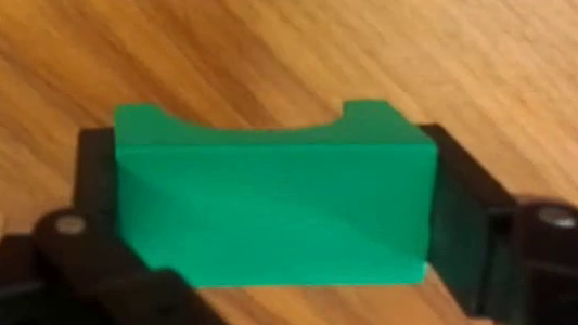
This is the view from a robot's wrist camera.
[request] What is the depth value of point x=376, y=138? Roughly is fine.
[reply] 16 cm.
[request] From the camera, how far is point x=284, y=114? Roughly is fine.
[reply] 22 cm.
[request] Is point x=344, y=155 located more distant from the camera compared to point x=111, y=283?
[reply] Yes.
